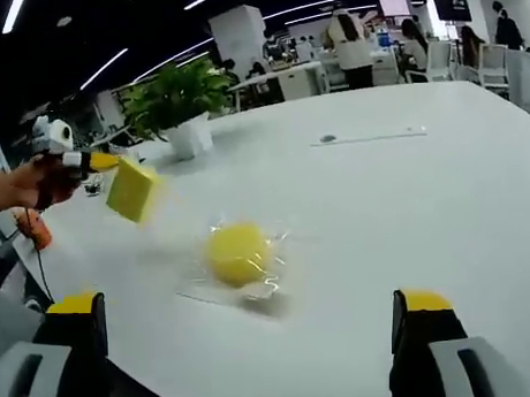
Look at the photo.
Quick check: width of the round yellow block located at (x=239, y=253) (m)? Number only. 0.078
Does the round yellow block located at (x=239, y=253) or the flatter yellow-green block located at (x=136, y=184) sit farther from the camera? flatter yellow-green block
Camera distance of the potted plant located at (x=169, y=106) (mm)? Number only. 699
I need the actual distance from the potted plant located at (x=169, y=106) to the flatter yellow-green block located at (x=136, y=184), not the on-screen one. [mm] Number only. 447
